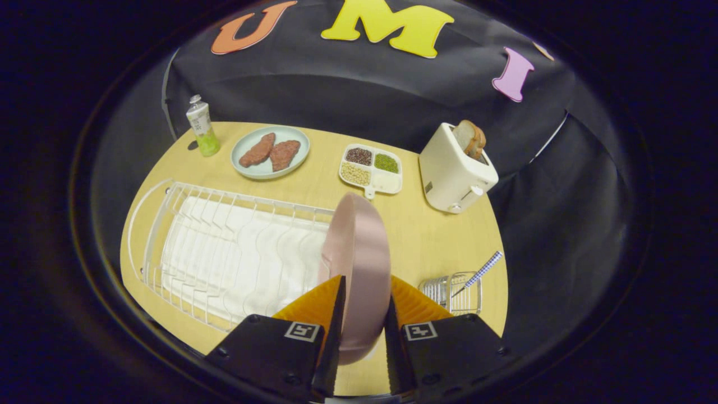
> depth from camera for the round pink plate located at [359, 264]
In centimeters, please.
It's roughly 10.0 cm from the lens.
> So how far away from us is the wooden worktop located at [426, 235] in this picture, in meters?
That's 0.421 m.
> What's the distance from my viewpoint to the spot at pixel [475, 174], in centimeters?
Close to 33.0 cm.
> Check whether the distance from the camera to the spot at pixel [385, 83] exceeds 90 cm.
no
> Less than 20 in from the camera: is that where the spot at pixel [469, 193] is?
yes
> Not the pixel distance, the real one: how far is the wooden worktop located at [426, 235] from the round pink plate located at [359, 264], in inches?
I get 14.1 in.
